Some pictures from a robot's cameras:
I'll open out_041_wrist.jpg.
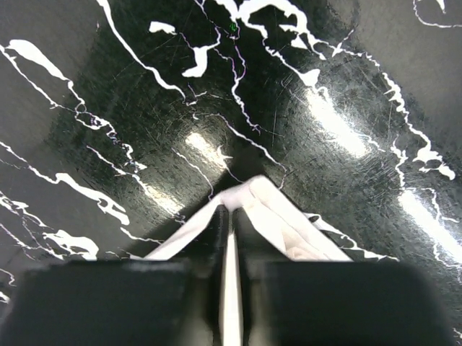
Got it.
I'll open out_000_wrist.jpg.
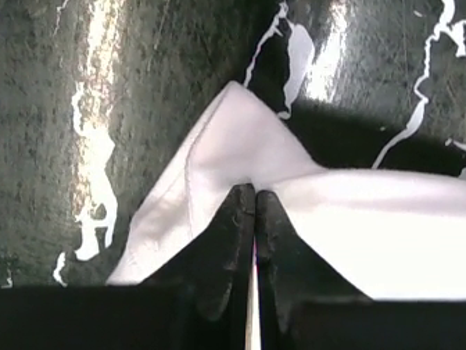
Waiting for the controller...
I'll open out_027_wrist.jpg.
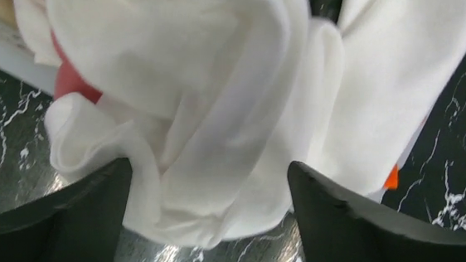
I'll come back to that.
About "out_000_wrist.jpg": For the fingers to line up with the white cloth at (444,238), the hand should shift 2.4 inches to the right.
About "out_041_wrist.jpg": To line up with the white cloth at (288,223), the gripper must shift right.
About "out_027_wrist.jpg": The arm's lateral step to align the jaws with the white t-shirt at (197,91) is 0.2 inches to the left.
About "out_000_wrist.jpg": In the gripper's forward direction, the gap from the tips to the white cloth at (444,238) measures 0.2 inches.
